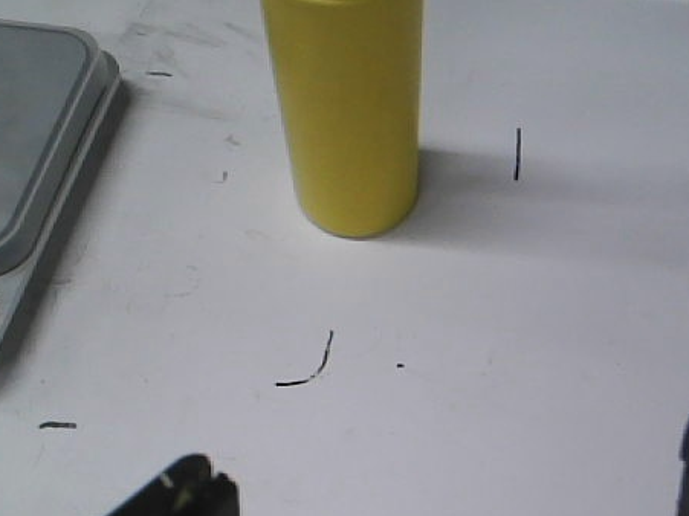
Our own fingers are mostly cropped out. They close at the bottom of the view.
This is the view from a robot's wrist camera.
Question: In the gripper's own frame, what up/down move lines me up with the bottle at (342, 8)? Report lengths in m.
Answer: 0.073 m up

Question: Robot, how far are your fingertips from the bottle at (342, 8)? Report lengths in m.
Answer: Approx. 0.201 m

